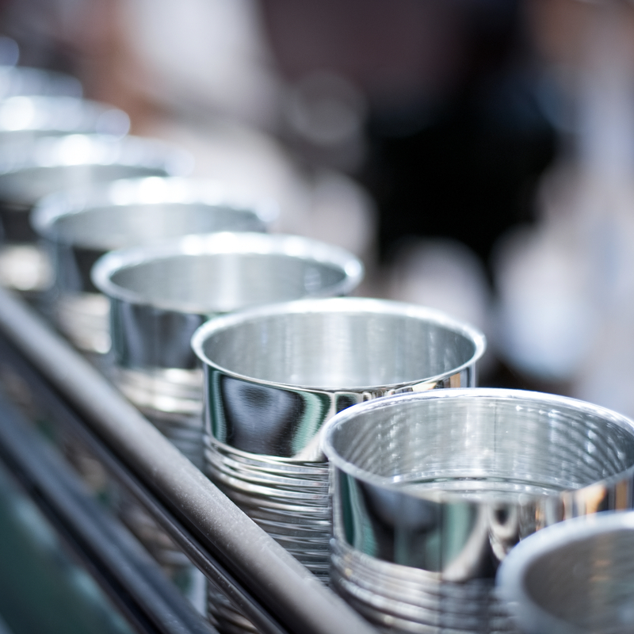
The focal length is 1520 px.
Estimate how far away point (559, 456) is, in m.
0.356
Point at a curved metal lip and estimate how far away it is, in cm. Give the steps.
Position in the image: (331, 309)
Edge pixels: (193, 335), (483, 335)
Size in the image = 483 - 193 = 290 px
Physical size ≈ 7.8 cm
Distance = focal length × physical size / size in the image = 1520 × 7.8 / 290 = 40.9 cm
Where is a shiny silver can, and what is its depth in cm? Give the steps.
Position in the image: (306, 392)
Edge pixels: (215, 483), (420, 307)
Size in the image = √((420 - 215)² + (483 - 307)²) = 270 px
Physical size ≈ 6.7 cm
Distance = focal length × physical size / size in the image = 1520 × 6.7 / 270 = 37.7 cm
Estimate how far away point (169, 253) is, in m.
0.472
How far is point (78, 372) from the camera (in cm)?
42.7
